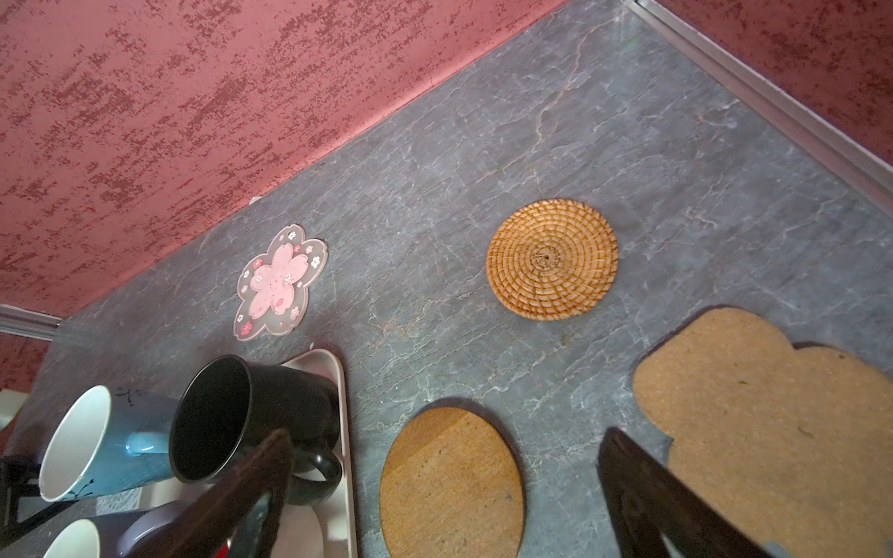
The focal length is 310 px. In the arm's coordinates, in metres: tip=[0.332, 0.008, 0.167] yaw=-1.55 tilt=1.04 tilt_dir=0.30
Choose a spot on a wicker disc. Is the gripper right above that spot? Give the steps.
Wicker disc: at (553, 247)
Going straight down, the gripper lands at: (538, 458)
Gap right in the picture ≈ 0.035 m
Gap up in the picture ≈ 0.148 m
Picture right, in the arm's axes = (cos(yaw), sin(yaw)) = (cos(-1.55), sin(-1.55)) = (0.021, -1.000)
Picture up, in the arm's axes = (-sin(yaw), cos(yaw)) = (1.000, 0.021)
Move = gap right × picture right + gap up × picture up = 0.035 × (0.021, -1.000) + 0.148 × (1.000, 0.021) = (0.149, -0.032) m
Goal = tip + move = (0.332, 0.008) + (0.149, -0.032) = (0.481, -0.024) m
Distance to move = √(0.149² + (-0.032)²) = 0.152 m
Lined up (within 0.02 m)? 0.152 ≥ 0.02, so no
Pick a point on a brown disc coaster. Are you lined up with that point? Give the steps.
Brown disc coaster: at (451, 496)
Going straight down, the gripper lands at: (538, 458)
Gap right in the picture ≈ -0.061 m
Gap up in the picture ≈ -0.023 m
Picture right, in the arm's axes = (cos(yaw), sin(yaw)) = (cos(-1.55), sin(-1.55)) = (0.021, -1.000)
Picture up, in the arm's axes = (-sin(yaw), cos(yaw)) = (1.000, 0.021)
Move = gap right × picture right + gap up × picture up = -0.061 × (0.021, -1.000) + (-0.023) × (1.000, 0.021) = (-0.024, 0.061) m
Goal = tip + move = (0.332, 0.008) + (-0.024, 0.061) = (0.308, 0.069) m
Distance to move = √((-0.024)² + 0.061²) = 0.066 m
Lined up (within 0.02 m)? 0.066 ≥ 0.02, so no
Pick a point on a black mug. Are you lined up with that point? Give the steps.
Black mug: at (209, 417)
Going straight down, the gripper lands at: (538, 458)
Gap right in the picture ≈ -0.242 m
Gap up in the picture ≈ 0.025 m
Picture right, in the arm's axes = (cos(yaw), sin(yaw)) = (cos(-1.55), sin(-1.55)) = (0.021, -1.000)
Picture up, in the arm's axes = (-sin(yaw), cos(yaw)) = (1.000, 0.021)
Move = gap right × picture right + gap up × picture up = -0.242 × (0.021, -1.000) + 0.025 × (1.000, 0.021) = (0.020, 0.243) m
Goal = tip + move = (0.332, 0.008) + (0.020, 0.243) = (0.352, 0.251) m
Distance to move = √(0.020² + 0.243²) = 0.244 m
Lined up (within 0.02 m)? 0.244 ≥ 0.02, so no
